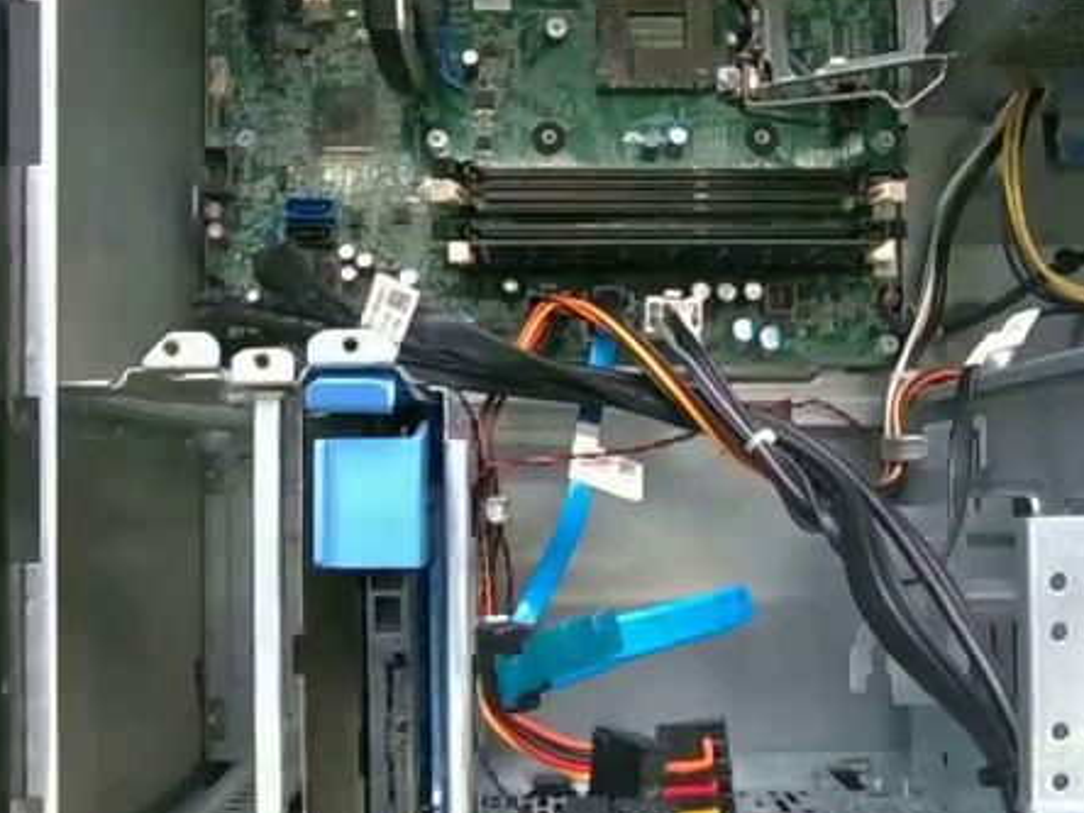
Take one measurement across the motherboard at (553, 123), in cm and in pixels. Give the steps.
Actual size ≈ 24.2 cm
Endpoints: (208, 123), (902, 123)
Apparent size = 902 - 208 = 694 px
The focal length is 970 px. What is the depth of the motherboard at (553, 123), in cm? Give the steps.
Depth = focal length * actual size / apparent size = 970 * 24.2 / 694 = 33.8 cm
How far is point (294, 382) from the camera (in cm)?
19.5
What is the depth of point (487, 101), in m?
0.34
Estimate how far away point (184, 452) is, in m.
0.33
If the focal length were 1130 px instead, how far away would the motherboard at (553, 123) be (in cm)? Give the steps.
Depth = focal length * actual size / apparent size = 1130 * 24.2 / 694 = 39.4 cm
